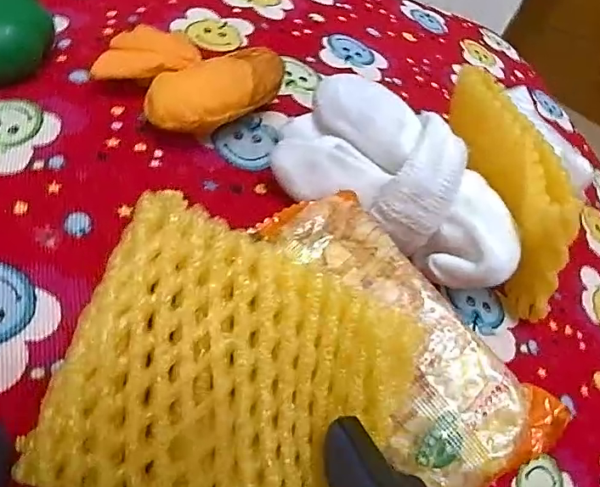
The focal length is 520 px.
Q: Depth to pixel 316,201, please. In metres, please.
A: 0.15 metres
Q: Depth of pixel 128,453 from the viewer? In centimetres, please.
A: 10 centimetres
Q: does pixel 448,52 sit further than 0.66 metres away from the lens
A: no
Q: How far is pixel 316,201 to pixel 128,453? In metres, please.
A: 0.09 metres
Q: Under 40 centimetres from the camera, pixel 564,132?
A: yes
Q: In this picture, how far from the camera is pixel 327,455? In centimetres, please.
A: 11 centimetres
